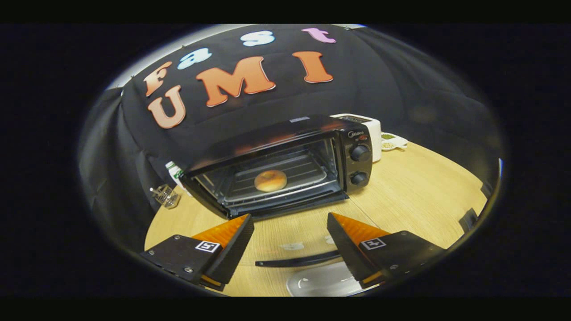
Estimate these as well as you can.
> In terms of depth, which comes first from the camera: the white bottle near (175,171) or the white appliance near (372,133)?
the white appliance
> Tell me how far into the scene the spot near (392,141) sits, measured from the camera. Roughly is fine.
~449 mm
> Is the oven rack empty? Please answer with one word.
No
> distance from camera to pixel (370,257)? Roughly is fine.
~58 mm
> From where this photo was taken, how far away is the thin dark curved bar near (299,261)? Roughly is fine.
~207 mm
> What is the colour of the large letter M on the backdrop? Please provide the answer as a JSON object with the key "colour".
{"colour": "orange"}
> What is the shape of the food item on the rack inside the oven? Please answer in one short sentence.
The food item is round.
